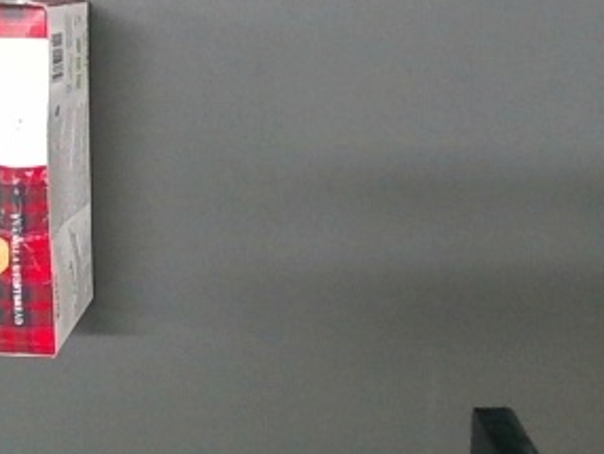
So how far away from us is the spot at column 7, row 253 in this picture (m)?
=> 0.466 metres
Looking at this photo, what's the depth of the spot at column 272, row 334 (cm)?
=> 57.3 centimetres
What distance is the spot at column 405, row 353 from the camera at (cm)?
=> 58.1 centimetres
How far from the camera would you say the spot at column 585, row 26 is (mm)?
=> 520 millimetres
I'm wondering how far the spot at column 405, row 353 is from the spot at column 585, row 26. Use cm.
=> 24.9 centimetres
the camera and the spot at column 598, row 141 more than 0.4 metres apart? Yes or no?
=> yes
